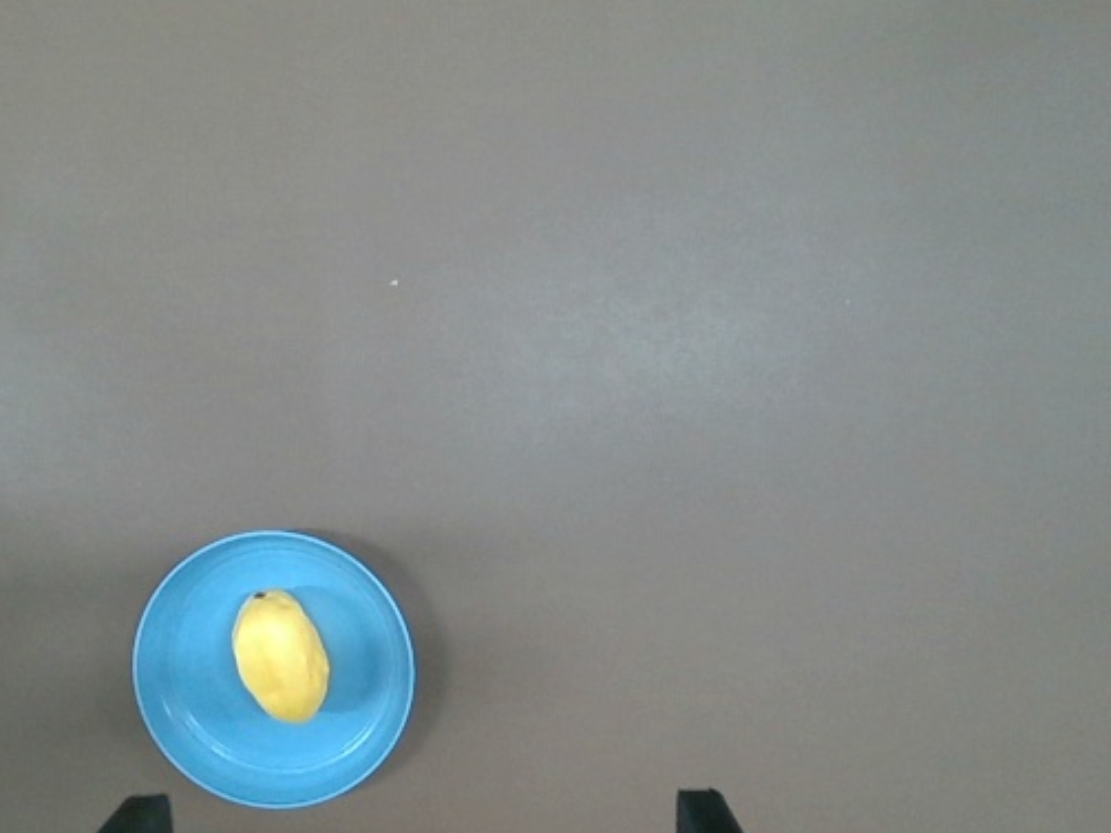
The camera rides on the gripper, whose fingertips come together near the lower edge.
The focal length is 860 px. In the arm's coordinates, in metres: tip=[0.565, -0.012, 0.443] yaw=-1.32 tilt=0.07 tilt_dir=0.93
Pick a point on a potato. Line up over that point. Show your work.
Potato: at (281, 655)
Going straight down, the gripper lands at: (487, 540)
Error right in the image: about -0.130 m
Error up in the image: about -0.065 m
Image right, in the arm's axes = (cos(yaw), sin(yaw)) = (cos(-1.32), sin(-1.32)) = (0.248, -0.969)
Image up, in the arm's axes = (-sin(yaw), cos(yaw)) = (0.969, 0.248)
Move = error right * image right + error up * image up = -0.130 * (0.248, -0.969) + (-0.065) * (0.969, 0.248) = (-0.095, 0.110) m
Target = tip + move = (0.565, -0.012) + (-0.095, 0.110) = (0.470, 0.098) m
Distance to move = sqrt((-0.095)^2 + 0.110^2) = 0.145 m
Lined up already (within 0.02 m)? 0.145 >= 0.02, so no
